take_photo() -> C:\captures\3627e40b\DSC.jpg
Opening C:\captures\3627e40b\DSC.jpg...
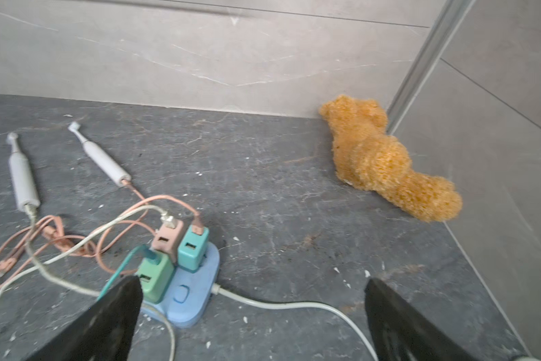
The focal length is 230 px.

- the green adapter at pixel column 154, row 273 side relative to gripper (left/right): left
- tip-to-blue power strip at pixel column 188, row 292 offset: 84 mm to the left / 176 mm down / 120 mm forward
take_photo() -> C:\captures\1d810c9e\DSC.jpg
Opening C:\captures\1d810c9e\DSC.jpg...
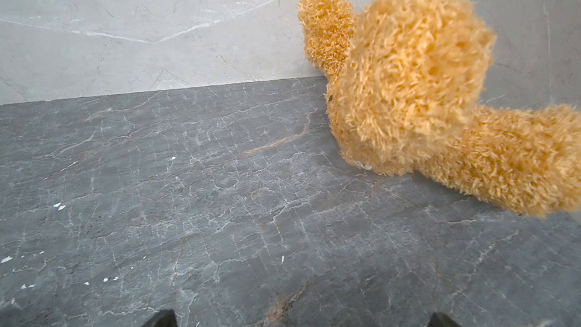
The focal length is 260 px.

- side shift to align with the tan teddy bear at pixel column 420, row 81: 45 mm to the right
